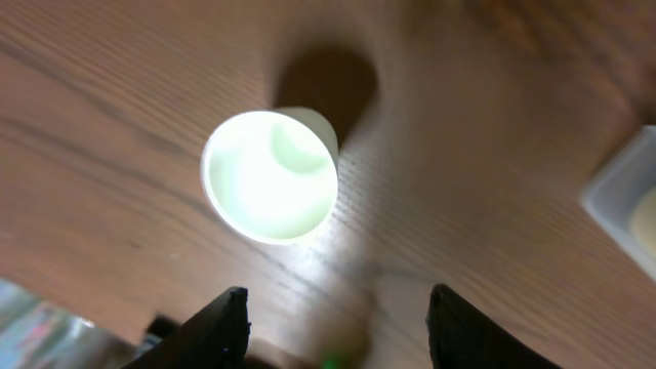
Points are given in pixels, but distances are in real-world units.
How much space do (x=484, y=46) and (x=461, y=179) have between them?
0.096m

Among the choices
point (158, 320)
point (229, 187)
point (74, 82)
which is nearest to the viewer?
point (229, 187)

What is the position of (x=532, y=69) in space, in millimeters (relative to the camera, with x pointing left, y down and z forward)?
(-138, -79, 225)

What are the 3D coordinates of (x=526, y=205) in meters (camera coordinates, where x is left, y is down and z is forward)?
(-0.153, 0.016, 0.258)

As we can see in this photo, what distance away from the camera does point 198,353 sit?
0.245 feet

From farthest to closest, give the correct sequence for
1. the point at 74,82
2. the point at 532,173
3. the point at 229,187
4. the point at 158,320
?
the point at 158,320, the point at 74,82, the point at 532,173, the point at 229,187

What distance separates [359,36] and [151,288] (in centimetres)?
31.6

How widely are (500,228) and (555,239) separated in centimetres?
4.3

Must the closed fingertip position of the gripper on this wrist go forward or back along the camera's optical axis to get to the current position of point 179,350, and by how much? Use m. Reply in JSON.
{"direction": "back", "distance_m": 0.023}

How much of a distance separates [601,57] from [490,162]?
0.309 ft

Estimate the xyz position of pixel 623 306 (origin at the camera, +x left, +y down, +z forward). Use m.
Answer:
(-0.245, 0.102, 0.275)

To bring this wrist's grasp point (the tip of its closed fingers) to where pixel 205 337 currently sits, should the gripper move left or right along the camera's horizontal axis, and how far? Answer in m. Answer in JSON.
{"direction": "left", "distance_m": 0.028}

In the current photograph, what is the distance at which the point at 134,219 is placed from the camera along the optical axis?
0.316 m

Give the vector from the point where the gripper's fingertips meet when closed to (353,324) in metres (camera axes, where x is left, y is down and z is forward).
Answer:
(-0.023, 0.102, 0.228)

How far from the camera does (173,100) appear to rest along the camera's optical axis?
26.8 centimetres

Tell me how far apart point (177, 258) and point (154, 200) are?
63 millimetres

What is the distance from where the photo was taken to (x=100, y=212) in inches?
12.54

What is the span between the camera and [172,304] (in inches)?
13.71

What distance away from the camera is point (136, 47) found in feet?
0.844

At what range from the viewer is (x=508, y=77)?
0.229m

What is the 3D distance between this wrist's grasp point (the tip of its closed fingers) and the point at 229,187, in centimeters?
13.2

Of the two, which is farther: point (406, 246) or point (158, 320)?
point (158, 320)

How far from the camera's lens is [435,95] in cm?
24.0

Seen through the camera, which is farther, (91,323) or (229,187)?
(91,323)

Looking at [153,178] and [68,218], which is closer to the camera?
[153,178]

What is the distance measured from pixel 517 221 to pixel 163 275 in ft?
1.088

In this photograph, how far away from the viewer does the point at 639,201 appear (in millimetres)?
243
